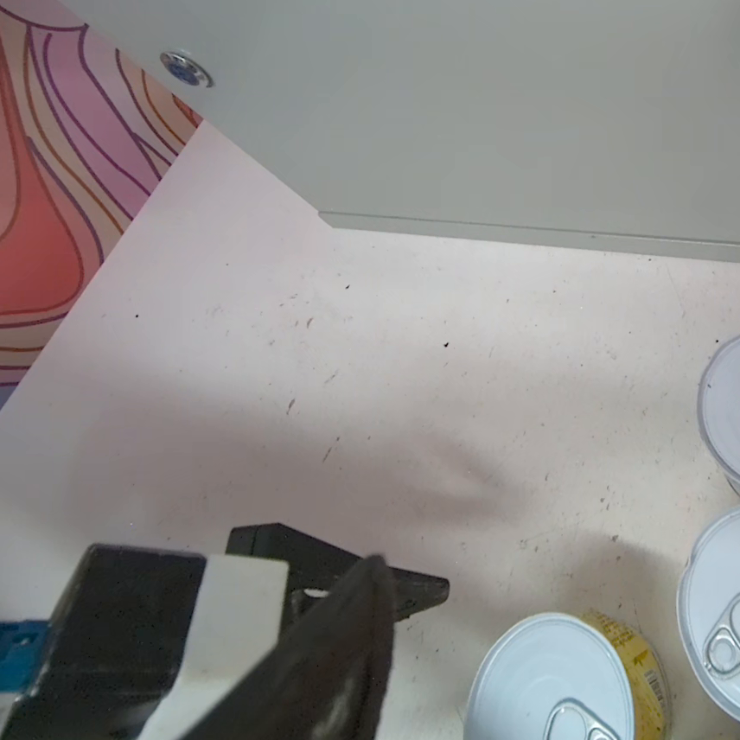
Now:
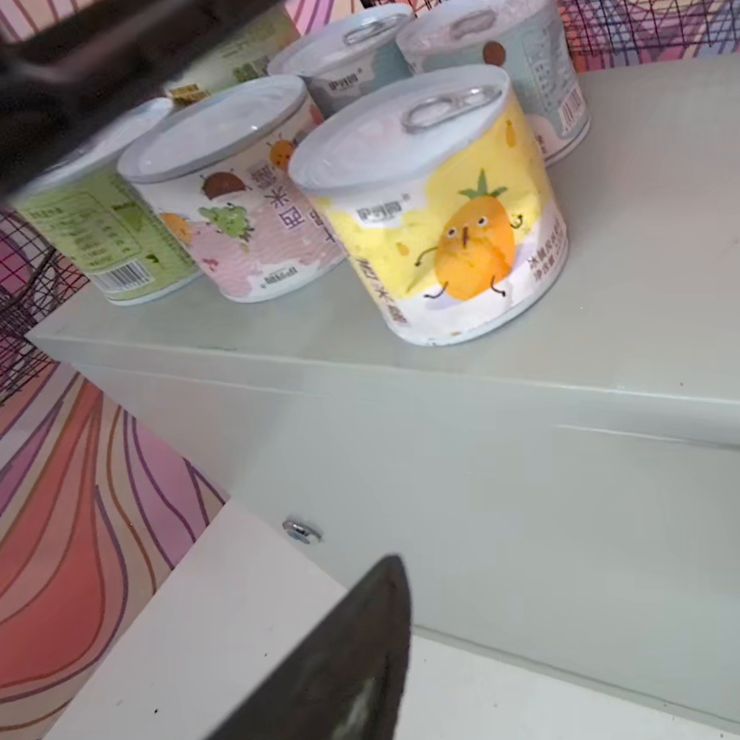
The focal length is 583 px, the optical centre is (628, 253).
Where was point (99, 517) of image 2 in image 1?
[42, 168]
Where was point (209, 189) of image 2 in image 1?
out of view
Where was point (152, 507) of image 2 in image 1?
[96, 163]
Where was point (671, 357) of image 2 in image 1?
out of view
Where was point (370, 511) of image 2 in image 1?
out of view
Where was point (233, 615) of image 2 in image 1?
[193, 239]
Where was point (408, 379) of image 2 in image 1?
out of view
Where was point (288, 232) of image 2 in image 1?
out of view
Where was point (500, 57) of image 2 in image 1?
out of view
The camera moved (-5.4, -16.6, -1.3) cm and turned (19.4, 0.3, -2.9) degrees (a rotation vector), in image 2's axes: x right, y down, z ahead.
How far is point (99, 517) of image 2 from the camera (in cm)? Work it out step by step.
In image 1: (42, 168)
Lens distortion: small, but non-square pixels can throw off triangulation
Depth: about 59.9 cm
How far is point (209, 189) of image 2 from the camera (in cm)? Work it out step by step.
In image 1: out of view, so can't triangulate
Depth: about 22.0 cm
